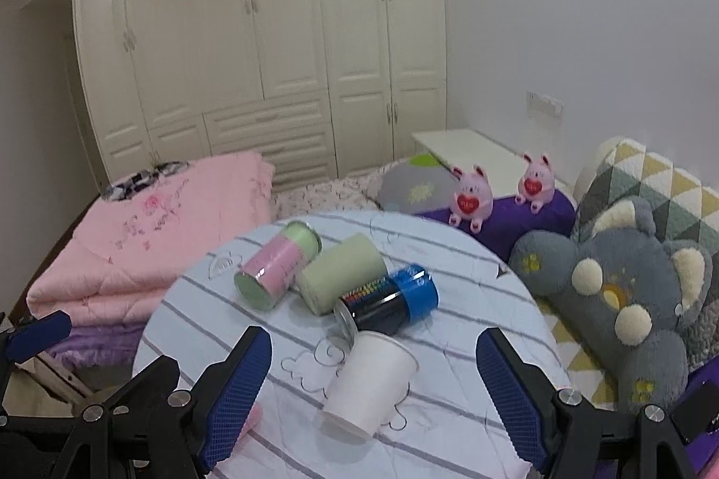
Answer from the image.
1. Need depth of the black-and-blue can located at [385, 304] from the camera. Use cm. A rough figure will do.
36 centimeters
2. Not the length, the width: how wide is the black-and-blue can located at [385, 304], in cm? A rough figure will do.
6 centimeters
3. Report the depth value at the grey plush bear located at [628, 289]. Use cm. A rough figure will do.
58 centimeters
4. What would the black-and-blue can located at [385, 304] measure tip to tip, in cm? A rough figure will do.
12 centimeters
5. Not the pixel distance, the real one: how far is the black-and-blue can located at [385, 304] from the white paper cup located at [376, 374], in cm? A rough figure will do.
9 centimeters
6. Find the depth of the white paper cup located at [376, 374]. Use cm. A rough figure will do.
28 centimeters
